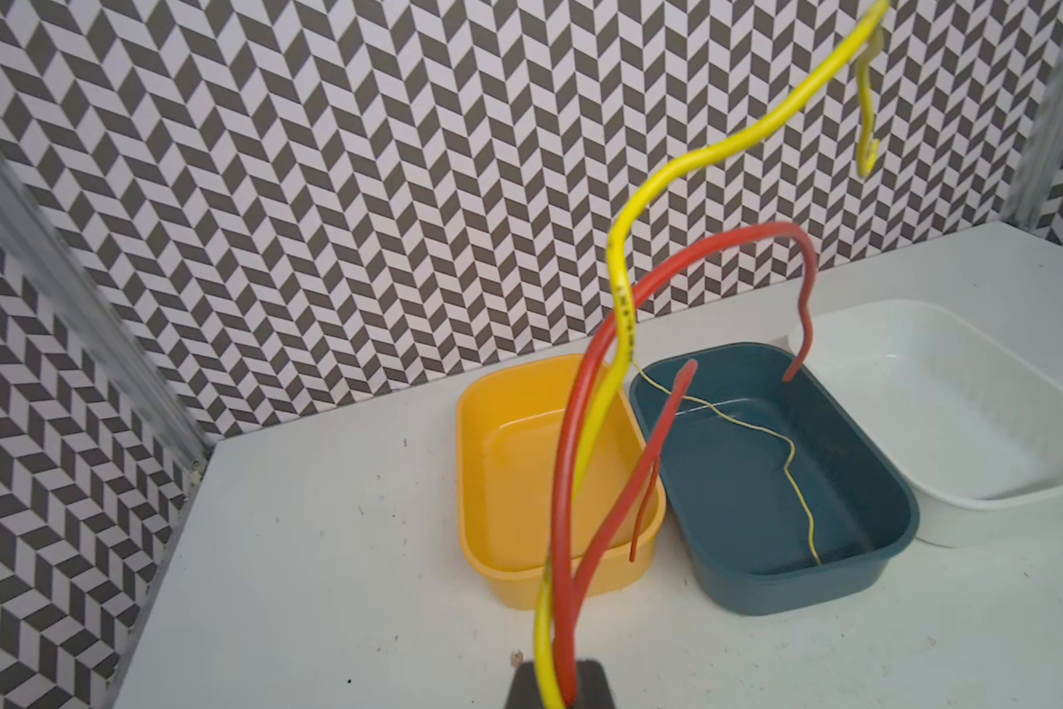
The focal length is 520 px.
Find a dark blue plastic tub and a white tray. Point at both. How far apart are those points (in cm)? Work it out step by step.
Dark blue plastic tub: at (734, 503), depth: about 46.6 cm
White tray: at (1004, 452), depth: about 46.4 cm
Gap across the image: about 24.3 cm
Depth gap = 46.6 - 46.4 = 0.2 cm
Total distance = sqrt(gap across the image^2 + depth gap^2) = sqrt(24.3^2 + 0.2^2) = 24.3 cm
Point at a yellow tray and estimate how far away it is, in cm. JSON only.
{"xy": [512, 406], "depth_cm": 61.0}
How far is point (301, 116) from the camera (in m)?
0.535
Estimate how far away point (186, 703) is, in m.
0.415
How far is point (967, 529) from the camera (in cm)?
39.9
